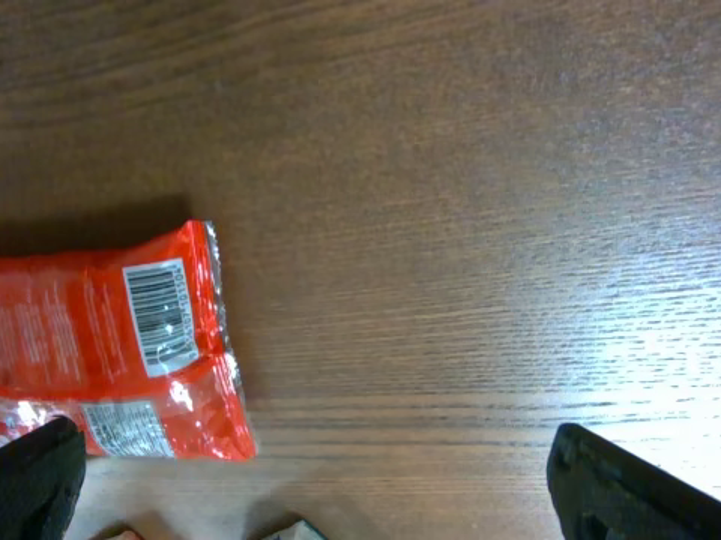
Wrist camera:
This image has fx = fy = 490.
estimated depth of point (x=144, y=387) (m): 0.182
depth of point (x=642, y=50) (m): 0.154
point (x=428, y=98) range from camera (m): 0.164
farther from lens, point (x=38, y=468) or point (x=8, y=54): point (x=8, y=54)
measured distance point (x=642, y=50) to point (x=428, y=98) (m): 0.064
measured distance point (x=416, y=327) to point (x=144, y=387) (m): 0.109
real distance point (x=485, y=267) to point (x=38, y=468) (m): 0.152
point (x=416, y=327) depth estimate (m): 0.198
